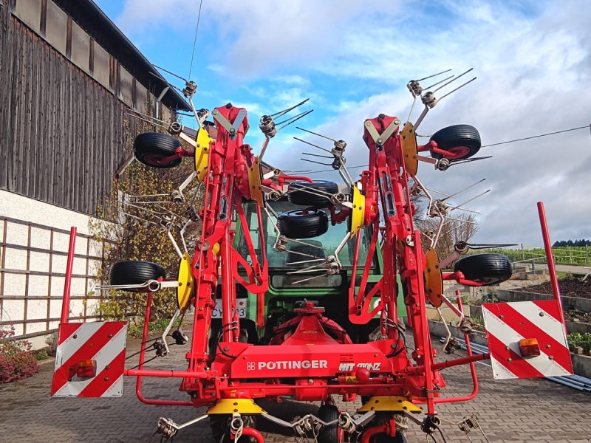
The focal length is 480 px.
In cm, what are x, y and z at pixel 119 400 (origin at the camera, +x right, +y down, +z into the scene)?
(-244, 248, 662)

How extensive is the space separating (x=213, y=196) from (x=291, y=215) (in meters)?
0.86

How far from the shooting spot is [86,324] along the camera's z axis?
11.5ft

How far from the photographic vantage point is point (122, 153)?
1420 centimetres

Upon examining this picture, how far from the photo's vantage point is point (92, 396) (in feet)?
11.4

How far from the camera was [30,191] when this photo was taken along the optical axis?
10062 millimetres

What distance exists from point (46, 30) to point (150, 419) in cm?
941

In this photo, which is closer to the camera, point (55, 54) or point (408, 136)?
point (408, 136)

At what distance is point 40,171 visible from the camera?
1043cm

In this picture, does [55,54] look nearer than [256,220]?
No

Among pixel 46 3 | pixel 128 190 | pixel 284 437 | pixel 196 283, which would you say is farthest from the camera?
pixel 128 190

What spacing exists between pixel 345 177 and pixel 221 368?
2.00 metres

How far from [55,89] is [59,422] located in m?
8.28

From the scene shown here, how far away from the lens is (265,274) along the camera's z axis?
4441 mm

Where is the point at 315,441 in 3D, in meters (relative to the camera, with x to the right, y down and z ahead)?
(0.17, 1.82, 3.95)

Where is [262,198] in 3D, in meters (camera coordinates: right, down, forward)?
(-0.30, -0.21, 4.30)

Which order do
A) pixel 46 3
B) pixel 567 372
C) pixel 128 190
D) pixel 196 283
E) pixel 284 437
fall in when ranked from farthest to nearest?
pixel 128 190 > pixel 46 3 > pixel 284 437 > pixel 196 283 > pixel 567 372

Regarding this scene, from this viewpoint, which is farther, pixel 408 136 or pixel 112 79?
pixel 112 79

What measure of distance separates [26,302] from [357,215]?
840 centimetres

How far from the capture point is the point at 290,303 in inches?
208

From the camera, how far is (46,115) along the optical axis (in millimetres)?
10758

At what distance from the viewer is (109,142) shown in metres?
13.5

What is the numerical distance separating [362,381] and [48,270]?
9251 mm
